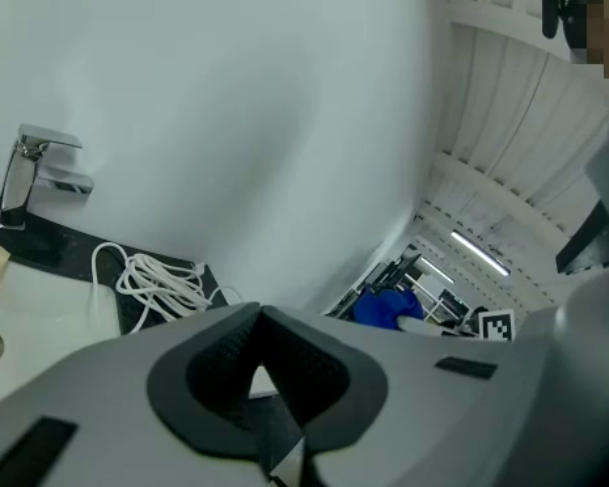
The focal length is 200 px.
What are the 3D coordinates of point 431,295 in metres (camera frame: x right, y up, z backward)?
(3.705, -1.577, -5.576)

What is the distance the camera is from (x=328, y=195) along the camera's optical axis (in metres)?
1.161

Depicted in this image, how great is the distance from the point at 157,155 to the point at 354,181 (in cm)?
115.6

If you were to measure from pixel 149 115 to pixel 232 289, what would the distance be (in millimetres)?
934

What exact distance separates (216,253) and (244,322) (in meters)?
0.808

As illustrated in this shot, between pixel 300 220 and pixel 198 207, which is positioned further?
pixel 300 220

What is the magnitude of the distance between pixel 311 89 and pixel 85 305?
3.136 ft

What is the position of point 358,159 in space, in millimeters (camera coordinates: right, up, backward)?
(344, 503, -1148)

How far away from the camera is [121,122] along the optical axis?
0.282 meters

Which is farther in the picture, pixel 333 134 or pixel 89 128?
pixel 333 134

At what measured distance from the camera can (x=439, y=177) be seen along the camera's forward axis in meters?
3.939

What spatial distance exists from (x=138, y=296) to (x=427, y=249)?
6668 mm

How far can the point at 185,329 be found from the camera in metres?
0.072

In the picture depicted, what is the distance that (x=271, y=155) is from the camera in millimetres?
684

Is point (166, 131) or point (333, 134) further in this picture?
point (333, 134)

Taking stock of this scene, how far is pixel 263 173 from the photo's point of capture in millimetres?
715

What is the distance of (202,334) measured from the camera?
7.1 centimetres

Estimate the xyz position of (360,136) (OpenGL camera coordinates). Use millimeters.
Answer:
(341, 587, -1025)

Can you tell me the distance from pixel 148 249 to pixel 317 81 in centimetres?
88.6

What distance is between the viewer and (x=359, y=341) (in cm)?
7.8

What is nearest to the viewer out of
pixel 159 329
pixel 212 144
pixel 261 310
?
pixel 159 329

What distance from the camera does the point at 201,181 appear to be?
55.0 cm

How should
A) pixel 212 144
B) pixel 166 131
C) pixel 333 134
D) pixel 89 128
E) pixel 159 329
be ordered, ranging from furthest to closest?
1. pixel 333 134
2. pixel 212 144
3. pixel 166 131
4. pixel 89 128
5. pixel 159 329
